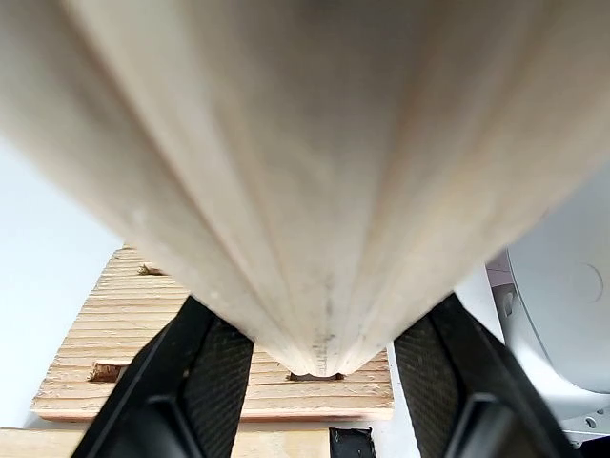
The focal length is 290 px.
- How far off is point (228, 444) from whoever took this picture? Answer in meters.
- 0.068 meters
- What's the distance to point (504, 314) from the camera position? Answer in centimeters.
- 25.6 centimeters
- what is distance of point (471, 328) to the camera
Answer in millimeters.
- 62 millimeters
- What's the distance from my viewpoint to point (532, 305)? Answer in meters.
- 0.239 meters
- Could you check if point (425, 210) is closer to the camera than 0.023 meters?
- no
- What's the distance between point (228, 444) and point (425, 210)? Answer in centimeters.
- 6.8 centimeters
